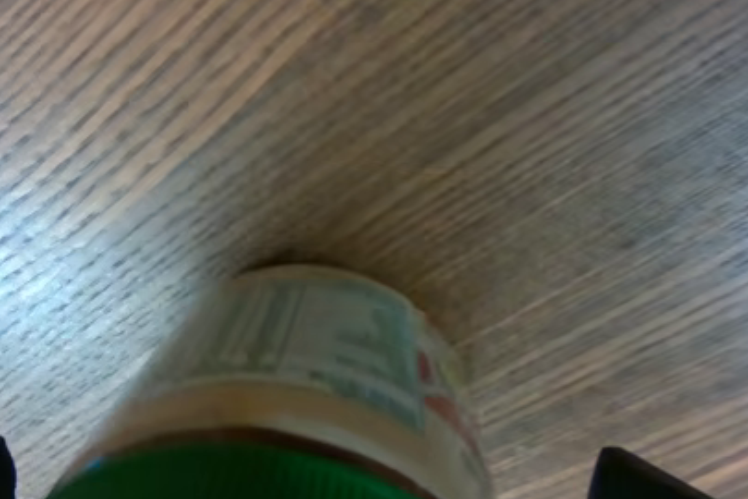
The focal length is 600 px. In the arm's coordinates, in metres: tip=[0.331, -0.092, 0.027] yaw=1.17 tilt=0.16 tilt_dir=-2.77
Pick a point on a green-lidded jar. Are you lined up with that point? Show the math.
Green-lidded jar: pixel (279, 470)
Where the gripper would land: (320, 362)
Gap right in the picture ~ 0.000 m
Gap up in the picture ~ 0.017 m (measured parallel to the ground, though from here the point appears below the landing spot)
Picture right, in the arm's axes = (cos(yaw), sin(yaw)) = (cos(1.17), sin(1.17)) = (0.390, 0.921)
Picture up, in the arm's axes = (-sin(yaw), cos(yaw)) = (-0.921, 0.390)
Move = gap right * picture right + gap up * picture up = 0.000 * (0.390, 0.921) + 0.017 * (-0.921, 0.390) = (-0.016, 0.007) m
New position = tip + move = (0.331, -0.092) + (-0.016, 0.007) = (0.315, -0.085) m
Length of the move = sqrt((-0.016)**2 + 0.007**2) = 0.017 m
Lined up (within 0.02 m)? 0.017 < 0.02, so yes
